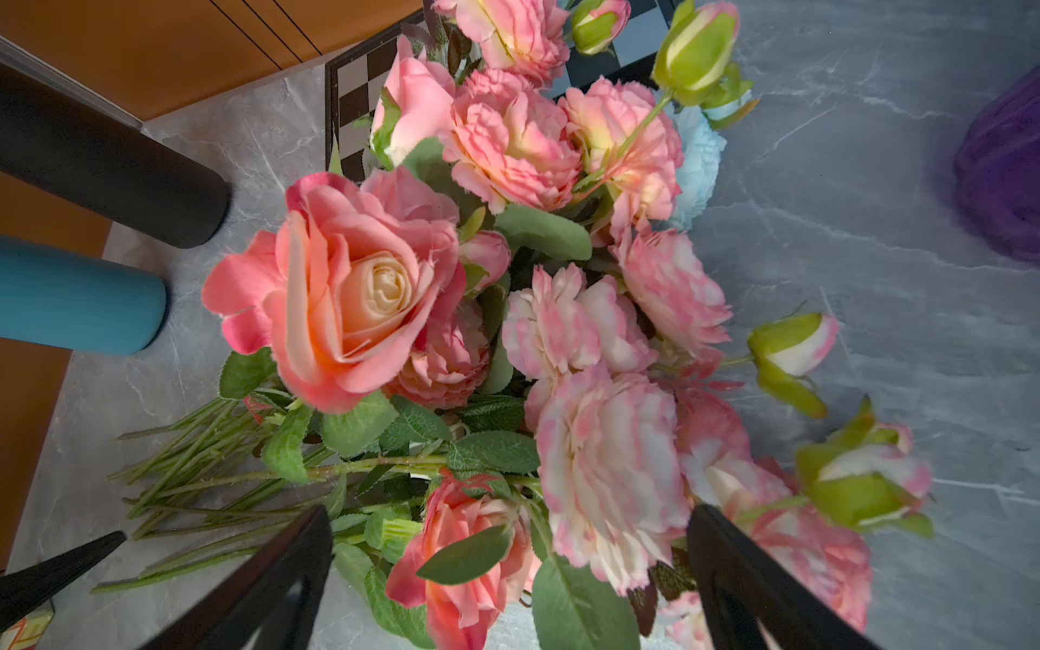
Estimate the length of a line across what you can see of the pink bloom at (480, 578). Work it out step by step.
Physical size ≈ 6.0 cm
Endpoints: (410, 542), (518, 599)
Size in pixels = √((518 − 410)² + (599 − 542)²) = 122 px
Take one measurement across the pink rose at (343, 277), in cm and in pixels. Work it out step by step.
Physical size ≈ 5.3 cm
Endpoints: (284, 223), (413, 341)
Size in pixels = √((413 − 284)² + (341 − 223)²) = 175 px
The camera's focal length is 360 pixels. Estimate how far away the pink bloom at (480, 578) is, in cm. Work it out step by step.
Distance from the camera = focal length × physical size / size in pixels = 360 × 6.0 / 122 = 17.7 cm
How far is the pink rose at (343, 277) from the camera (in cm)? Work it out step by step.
Distance from the camera = focal length × physical size / size in pixels = 360 × 5.3 / 175 = 10.9 cm
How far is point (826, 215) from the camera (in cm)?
22.9
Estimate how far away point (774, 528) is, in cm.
12.4
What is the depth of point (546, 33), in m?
0.202
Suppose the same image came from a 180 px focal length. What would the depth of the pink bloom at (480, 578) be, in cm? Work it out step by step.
Distance from the camera = focal length × physical size / size in pixels = 180 × 6.0 / 122 = 8.9 cm
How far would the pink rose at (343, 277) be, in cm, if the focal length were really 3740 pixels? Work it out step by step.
Distance from the camera = focal length × physical size / size in pixels = 3740 × 5.3 / 175 = 113.3 cm
